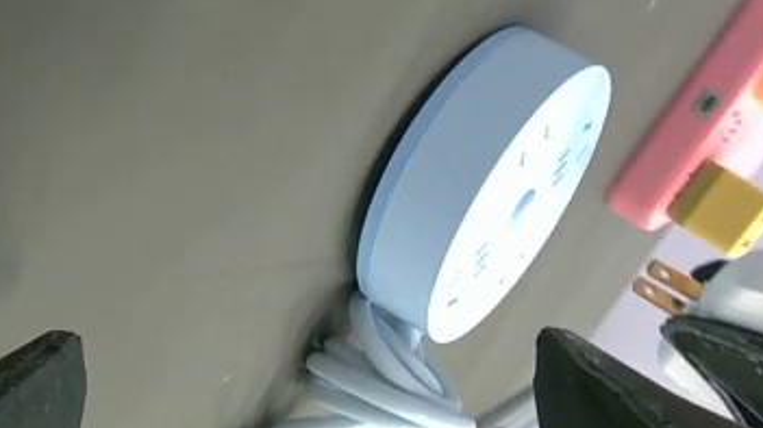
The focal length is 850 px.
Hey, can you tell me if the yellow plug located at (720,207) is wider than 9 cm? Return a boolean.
False
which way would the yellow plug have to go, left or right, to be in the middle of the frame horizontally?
left
